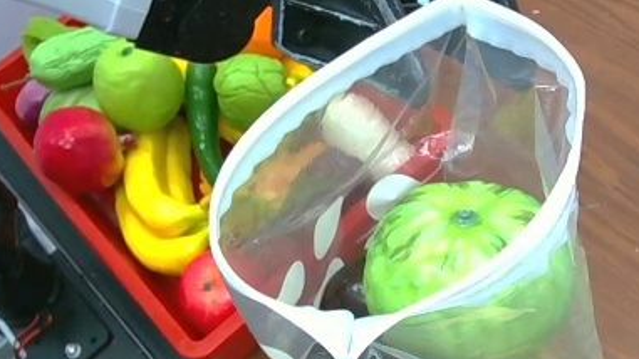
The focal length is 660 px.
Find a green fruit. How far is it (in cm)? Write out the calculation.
Position in the image: (136, 81)
Opposite edges: (94, 73), (180, 106)
Apparent size = √((180 - 94)² + (106 - 73)²) = 92 px
True size ≈ 7.6 cm
Depth = focal length · true size / apparent size = 660 · 7.6 / 92 = 54.5 cm
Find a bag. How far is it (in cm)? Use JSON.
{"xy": [416, 165], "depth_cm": 23.5}
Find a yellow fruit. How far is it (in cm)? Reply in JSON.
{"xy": [166, 255], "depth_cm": 56.6}
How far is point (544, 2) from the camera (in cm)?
68.6
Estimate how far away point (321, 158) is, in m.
0.213
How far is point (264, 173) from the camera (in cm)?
19.8
